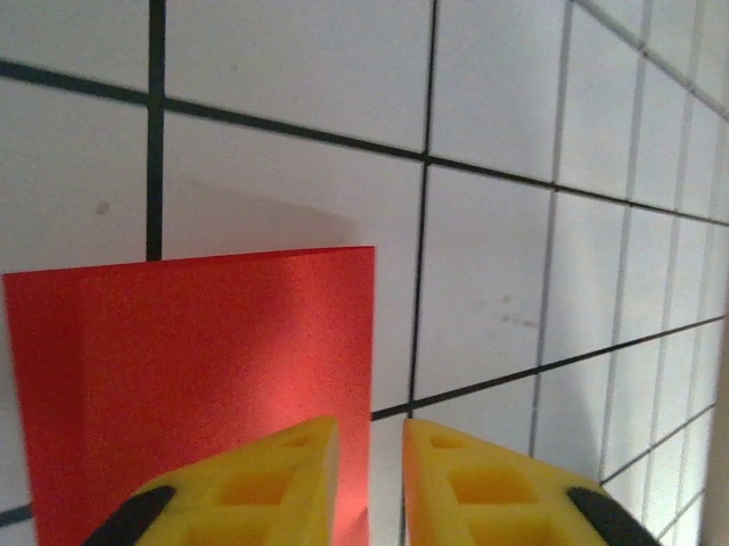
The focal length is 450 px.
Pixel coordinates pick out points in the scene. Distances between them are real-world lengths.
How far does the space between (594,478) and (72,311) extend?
341mm

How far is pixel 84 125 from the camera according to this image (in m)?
0.10

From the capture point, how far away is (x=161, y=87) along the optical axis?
0.11 m

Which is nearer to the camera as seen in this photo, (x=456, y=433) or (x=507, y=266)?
(x=456, y=433)

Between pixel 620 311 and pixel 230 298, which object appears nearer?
pixel 230 298

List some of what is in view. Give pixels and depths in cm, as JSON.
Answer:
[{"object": "paper", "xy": [195, 364], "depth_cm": 10.6}]

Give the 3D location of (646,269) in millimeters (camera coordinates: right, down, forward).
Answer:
(214, -5, 336)

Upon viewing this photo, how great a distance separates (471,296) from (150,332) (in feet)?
0.47

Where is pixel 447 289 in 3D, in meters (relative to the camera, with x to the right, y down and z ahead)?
(0.036, 0.006, 0.192)

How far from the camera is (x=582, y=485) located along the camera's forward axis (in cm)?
6.5

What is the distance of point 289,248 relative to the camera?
5.61 inches

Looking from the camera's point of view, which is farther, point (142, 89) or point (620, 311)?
point (620, 311)

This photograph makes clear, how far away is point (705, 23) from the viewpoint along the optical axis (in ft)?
1.20

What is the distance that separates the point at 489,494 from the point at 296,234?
0.313ft

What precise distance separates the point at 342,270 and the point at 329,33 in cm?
7.7

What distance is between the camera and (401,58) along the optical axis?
0.538 feet

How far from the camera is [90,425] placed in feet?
0.31

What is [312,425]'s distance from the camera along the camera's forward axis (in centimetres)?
8.5
